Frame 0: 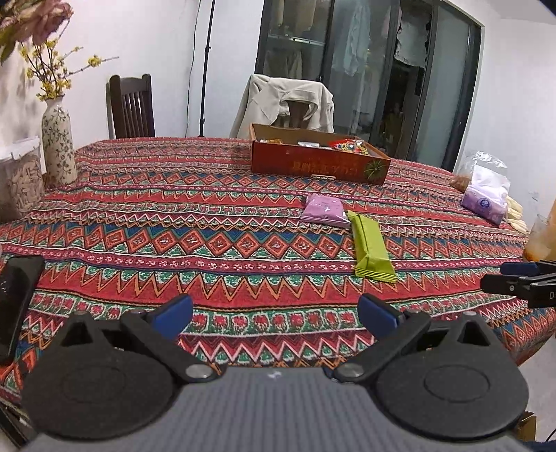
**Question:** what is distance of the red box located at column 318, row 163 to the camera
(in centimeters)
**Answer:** Depth: 54.1 cm.

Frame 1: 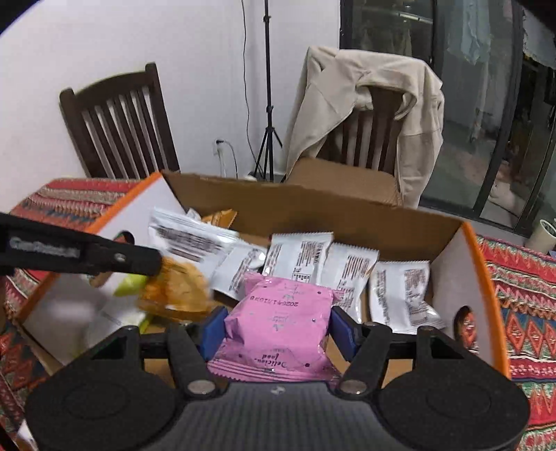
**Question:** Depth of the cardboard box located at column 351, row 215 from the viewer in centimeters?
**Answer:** 22.6 cm, roughly.

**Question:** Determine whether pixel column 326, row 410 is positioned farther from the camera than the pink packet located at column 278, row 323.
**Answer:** No

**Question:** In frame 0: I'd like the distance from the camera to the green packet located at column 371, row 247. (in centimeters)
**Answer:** Roughly 31.5 cm.

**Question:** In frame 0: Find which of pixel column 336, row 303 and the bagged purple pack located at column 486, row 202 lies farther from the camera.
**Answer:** That's the bagged purple pack located at column 486, row 202.

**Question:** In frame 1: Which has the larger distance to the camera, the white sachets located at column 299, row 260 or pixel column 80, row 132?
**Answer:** Farther: pixel column 80, row 132

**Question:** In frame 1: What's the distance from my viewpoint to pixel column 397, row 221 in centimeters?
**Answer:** Approximately 21.5 cm.

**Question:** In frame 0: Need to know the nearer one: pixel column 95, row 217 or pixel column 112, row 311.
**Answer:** Closer: pixel column 112, row 311

